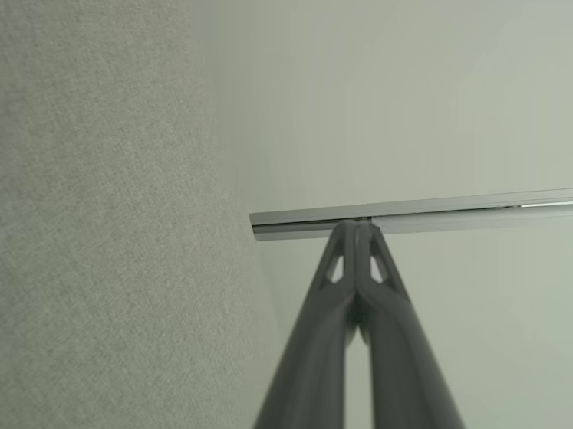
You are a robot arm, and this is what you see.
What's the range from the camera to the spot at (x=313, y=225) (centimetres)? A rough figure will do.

78 centimetres

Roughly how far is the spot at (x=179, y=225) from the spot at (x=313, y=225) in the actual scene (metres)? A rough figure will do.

0.50 metres

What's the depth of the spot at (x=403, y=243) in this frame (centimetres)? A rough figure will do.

75 centimetres

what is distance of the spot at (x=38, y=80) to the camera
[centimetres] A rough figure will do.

19 centimetres

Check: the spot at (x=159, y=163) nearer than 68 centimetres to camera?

Yes

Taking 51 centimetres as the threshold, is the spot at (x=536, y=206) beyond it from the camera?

Yes

